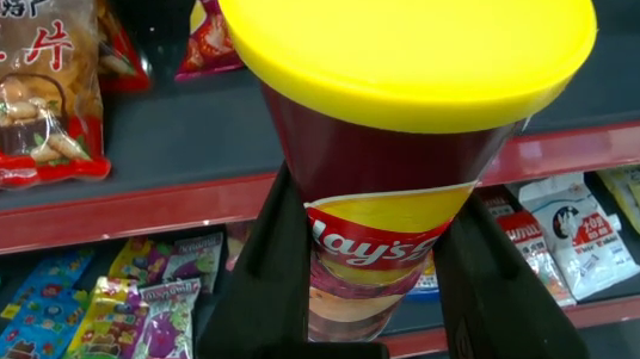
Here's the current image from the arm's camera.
The direct distance between pixel (637, 131) and the shelf @ (172, 144) works out to 403 mm.
The direct distance between pixel (2, 198) and pixel (196, 291) works out to 391 mm.
The direct distance between pixel (404, 322) and pixel (542, 197) works out to 352 mm.
The direct distance between pixel (174, 20) and pixel (639, 292) works out to 833 mm.
Pixel (542, 197) is at a depth of 702 mm.
The shelf @ (172, 144) is at a depth of 368 mm.
Between pixel (404, 322) and pixel (637, 131), the one closer to the camera is pixel (637, 131).
The distance between the lens and pixel (174, 20) is 502 mm.
